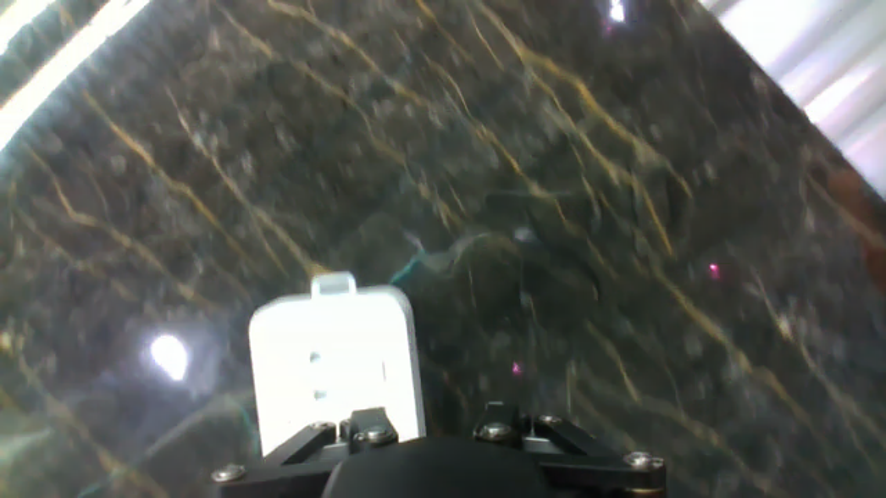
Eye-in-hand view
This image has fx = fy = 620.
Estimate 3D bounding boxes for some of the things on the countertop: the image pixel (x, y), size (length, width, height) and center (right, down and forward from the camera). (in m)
white plastic case: [338, 349]; [0.074, 0.074, 0.028]; [-0.048, 0.051, 0.295] m

